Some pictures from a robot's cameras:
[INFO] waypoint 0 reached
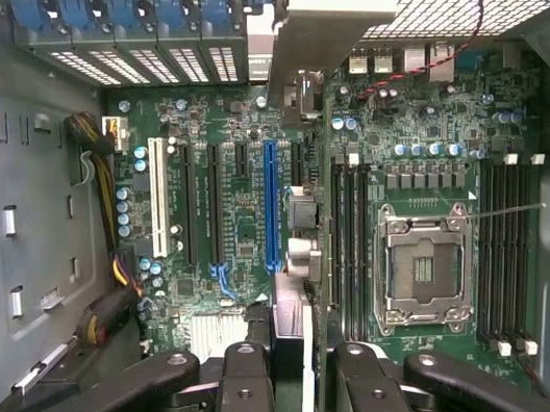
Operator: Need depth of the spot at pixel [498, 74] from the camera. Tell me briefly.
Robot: 0.306 m or so.
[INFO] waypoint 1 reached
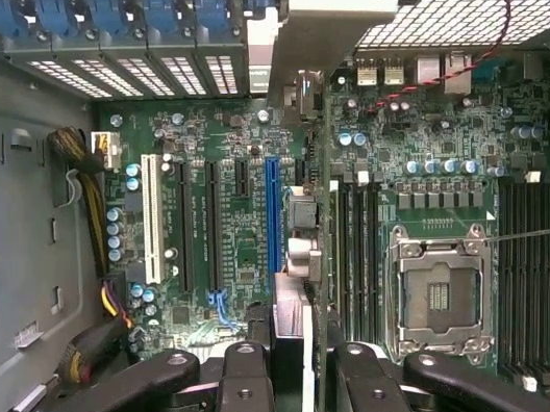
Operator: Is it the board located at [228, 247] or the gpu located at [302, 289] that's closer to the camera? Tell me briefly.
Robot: The gpu, by the look of it.
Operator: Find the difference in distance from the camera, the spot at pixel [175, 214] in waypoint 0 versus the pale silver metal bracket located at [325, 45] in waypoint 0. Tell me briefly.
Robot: Just about 0.203 m.
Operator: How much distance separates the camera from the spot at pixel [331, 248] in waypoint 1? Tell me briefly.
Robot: The spot at pixel [331, 248] in waypoint 1 sits about 0.285 m away.
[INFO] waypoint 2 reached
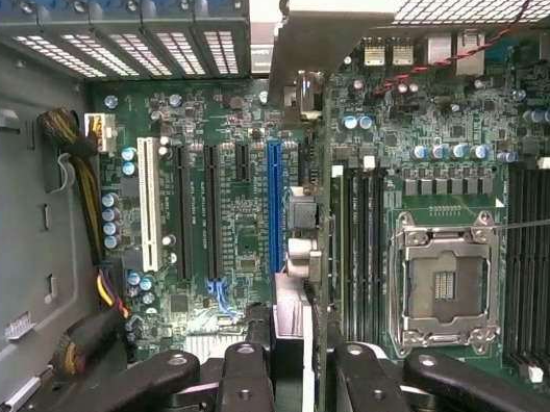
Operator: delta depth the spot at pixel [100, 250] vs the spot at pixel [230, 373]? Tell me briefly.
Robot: I'd say 0.171 m.
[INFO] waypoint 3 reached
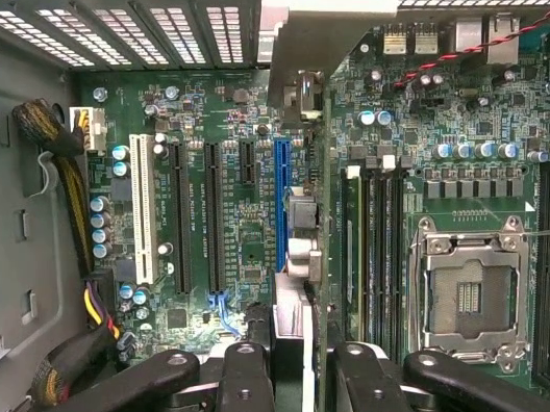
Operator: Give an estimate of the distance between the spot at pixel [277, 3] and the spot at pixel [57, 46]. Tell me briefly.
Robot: 0.107 m
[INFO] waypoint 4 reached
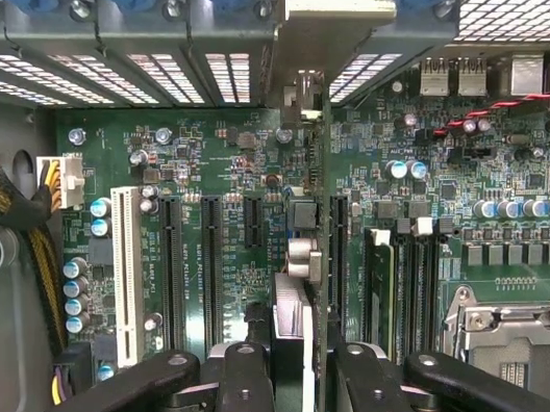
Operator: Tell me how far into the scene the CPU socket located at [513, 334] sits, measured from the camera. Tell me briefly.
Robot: It's roughly 0.212 m from the lens.
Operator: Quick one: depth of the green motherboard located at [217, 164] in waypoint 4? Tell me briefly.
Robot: Its depth is about 0.201 m.
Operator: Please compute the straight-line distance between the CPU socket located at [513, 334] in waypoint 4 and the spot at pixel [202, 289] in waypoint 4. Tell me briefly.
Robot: I get 0.161 m.
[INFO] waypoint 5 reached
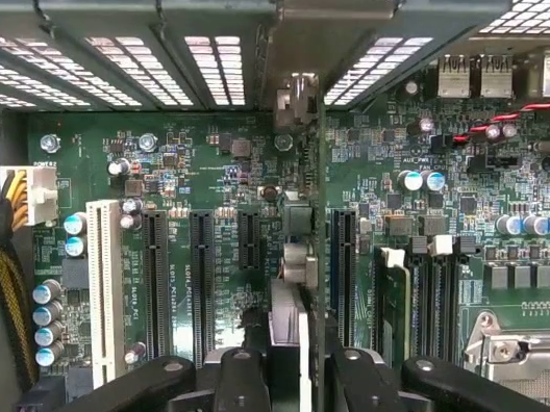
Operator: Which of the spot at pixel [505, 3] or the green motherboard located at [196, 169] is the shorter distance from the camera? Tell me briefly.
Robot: That's the spot at pixel [505, 3].
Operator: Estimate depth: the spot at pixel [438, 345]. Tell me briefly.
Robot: Roughly 0.188 m.
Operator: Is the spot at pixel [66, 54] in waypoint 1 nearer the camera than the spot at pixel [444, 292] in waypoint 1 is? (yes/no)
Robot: Yes.
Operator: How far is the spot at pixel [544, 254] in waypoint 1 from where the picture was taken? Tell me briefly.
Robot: Approximately 0.290 m.
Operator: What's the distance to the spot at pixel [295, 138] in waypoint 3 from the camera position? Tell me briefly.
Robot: Looks like 0.243 m.
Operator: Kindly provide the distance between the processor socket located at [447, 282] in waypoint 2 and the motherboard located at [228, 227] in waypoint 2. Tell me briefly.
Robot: My estimate is 0.154 m.
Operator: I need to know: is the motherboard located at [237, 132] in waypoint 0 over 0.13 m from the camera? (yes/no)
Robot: Yes.
